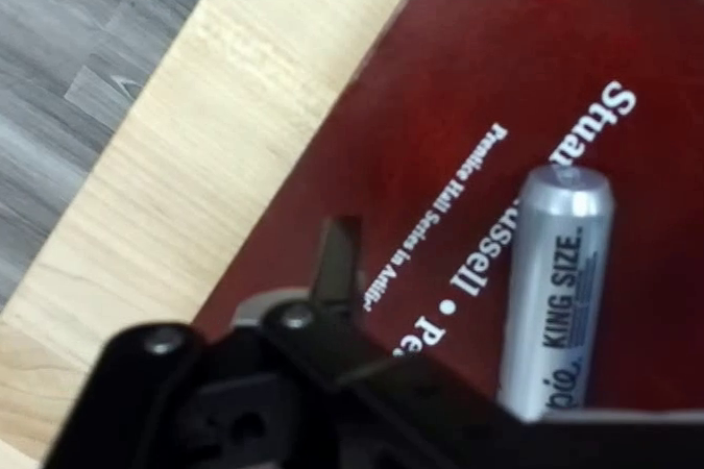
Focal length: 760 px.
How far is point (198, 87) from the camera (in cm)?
21.5
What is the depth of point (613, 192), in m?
0.178
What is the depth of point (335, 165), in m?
0.181
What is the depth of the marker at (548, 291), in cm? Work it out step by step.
True size ≈ 2.0 cm
Edge pixels: (509, 287), (600, 297)
Size in pixels = √((600 - 509)² + (297 - 287)²) = 92 px
Depth = focal length · true size / size in pixels = 760 · 2.0 / 92 = 16.5 cm
